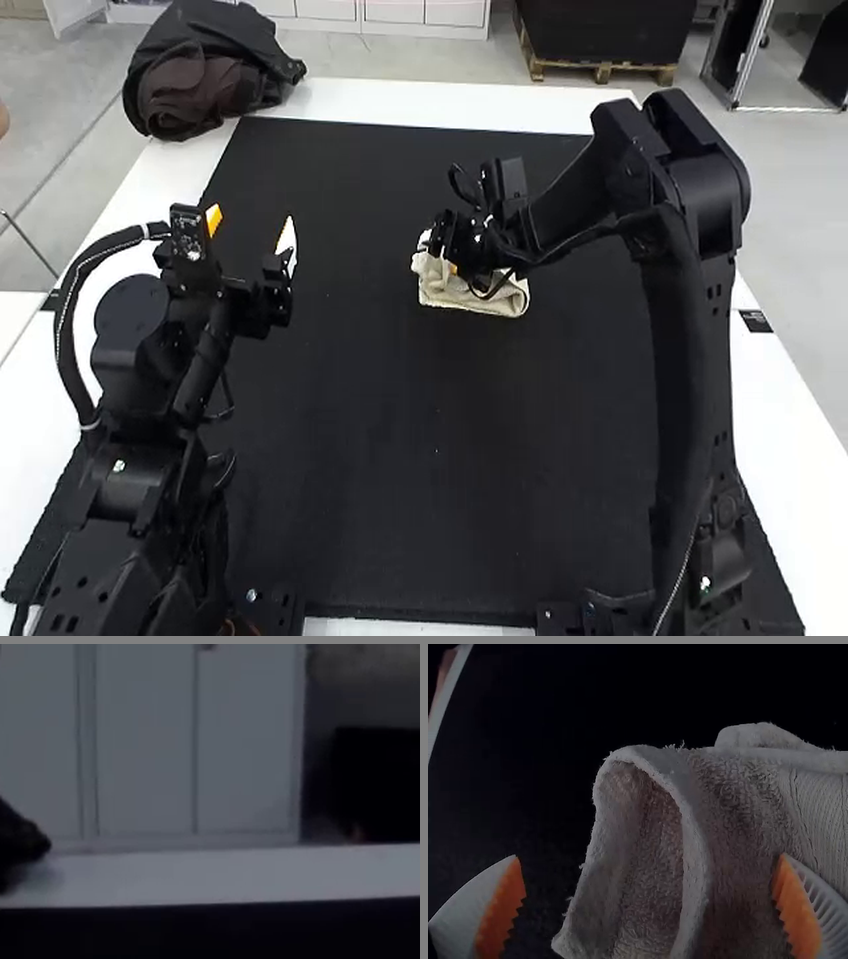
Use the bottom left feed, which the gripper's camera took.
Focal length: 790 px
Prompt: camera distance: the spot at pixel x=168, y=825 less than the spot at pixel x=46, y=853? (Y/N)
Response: N.

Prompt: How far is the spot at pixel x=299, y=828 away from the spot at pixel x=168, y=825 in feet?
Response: 2.0 ft.

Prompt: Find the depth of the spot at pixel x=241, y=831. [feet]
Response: 11.8 ft.

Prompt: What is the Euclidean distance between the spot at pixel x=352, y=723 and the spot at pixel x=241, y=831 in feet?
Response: 3.0 ft.

